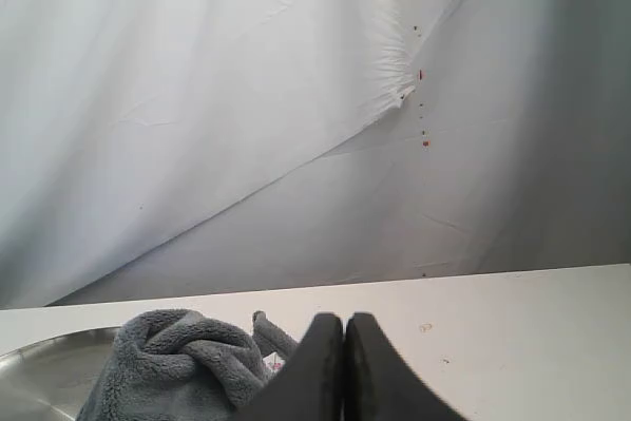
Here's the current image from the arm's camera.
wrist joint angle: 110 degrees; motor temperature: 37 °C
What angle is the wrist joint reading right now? The wrist joint angle reads 110 degrees.
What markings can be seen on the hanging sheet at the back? There are a few small red and dark spots on it, towards the upper right.
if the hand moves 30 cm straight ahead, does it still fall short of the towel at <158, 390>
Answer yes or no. no
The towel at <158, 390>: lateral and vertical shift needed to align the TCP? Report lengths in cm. Shift it 11.1 cm to the left and 13.5 cm down.
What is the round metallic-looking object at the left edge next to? A crumpled grey cloth
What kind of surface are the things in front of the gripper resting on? A white tabletop
